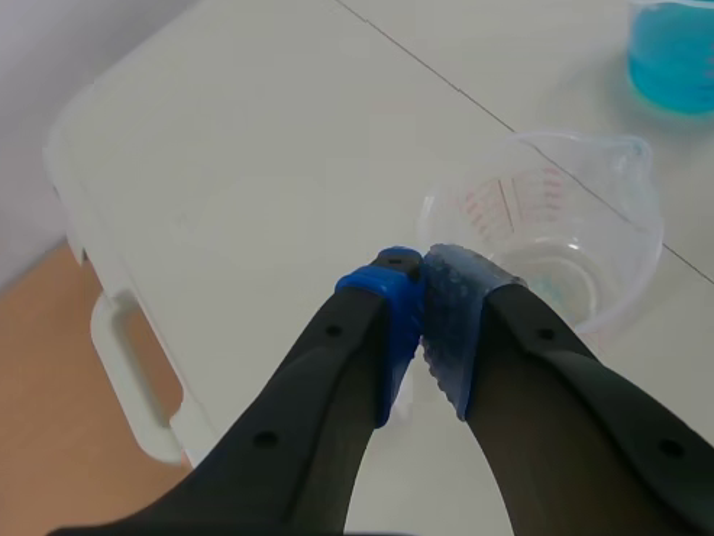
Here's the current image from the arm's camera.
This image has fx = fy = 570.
The actual distance between the spot at pixel (68, 126) and the spot at pixel (2, 148) is close to 198 millimeters.
The 3D distance between the spot at pixel (536, 35) and the spot at pixel (516, 365) comes to 355 millimeters.
Judging by eye, the spot at pixel (536, 35) is 381 millimeters from the camera.
From the lens, the spot at pixel (490, 239) is about 307 millimeters away.
